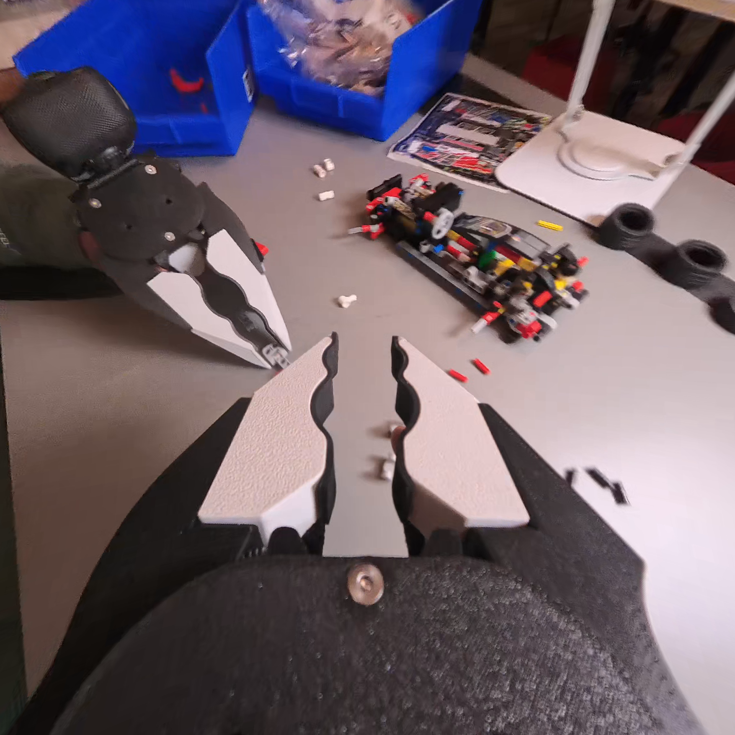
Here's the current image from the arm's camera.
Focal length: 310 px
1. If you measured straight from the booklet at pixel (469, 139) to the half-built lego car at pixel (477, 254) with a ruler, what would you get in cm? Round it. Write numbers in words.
Twenty-five centimetres.
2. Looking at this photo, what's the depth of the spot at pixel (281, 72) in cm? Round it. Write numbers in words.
Forty-one centimetres.
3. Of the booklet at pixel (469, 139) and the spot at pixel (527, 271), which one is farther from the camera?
The booklet at pixel (469, 139).
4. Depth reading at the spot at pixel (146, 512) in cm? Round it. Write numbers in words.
Six centimetres.
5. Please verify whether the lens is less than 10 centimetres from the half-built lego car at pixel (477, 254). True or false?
False.
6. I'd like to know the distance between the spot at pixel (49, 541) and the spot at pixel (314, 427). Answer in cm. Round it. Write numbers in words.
Twenty-five centimetres.
